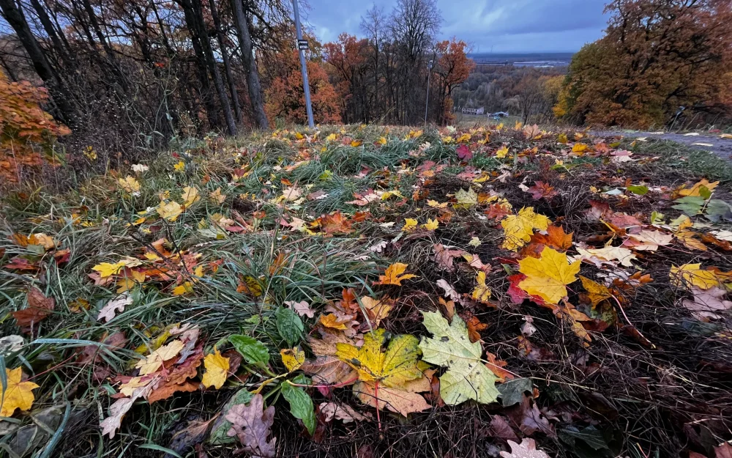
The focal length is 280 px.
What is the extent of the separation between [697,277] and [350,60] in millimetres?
27980

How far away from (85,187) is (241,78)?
40.2ft

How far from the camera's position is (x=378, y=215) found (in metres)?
1.83

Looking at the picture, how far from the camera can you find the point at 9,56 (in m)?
8.16

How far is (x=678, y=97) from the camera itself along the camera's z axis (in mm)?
13945

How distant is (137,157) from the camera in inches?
129

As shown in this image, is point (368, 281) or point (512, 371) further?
point (368, 281)

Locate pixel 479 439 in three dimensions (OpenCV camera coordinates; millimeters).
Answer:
(274, 506, 673)

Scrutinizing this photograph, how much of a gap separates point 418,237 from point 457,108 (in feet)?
137

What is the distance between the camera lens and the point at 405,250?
135 centimetres

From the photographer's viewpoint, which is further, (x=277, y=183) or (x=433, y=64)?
(x=433, y=64)

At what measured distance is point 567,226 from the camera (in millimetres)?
1465

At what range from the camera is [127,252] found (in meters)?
1.49

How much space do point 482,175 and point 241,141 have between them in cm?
349

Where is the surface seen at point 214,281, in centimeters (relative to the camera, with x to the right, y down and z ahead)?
(-62, 21, 113)

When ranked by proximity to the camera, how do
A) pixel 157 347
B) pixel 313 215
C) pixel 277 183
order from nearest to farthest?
pixel 157 347
pixel 313 215
pixel 277 183

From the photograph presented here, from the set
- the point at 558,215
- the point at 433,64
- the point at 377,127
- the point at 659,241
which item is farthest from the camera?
the point at 433,64

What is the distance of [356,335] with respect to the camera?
3.08ft

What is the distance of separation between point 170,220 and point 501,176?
2.36m

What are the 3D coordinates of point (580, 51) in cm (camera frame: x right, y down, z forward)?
(1285, -1060, 1672)

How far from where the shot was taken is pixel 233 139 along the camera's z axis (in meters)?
4.52

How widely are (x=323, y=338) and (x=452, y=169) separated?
1997mm

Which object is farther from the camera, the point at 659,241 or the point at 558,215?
the point at 558,215
